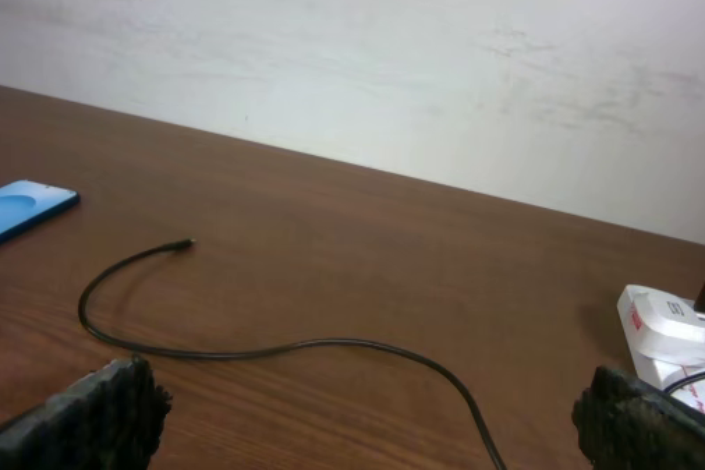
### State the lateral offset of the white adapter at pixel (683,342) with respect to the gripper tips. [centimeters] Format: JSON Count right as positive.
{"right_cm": 22.0}

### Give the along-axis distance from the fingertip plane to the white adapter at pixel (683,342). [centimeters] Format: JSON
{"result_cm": 18.5}

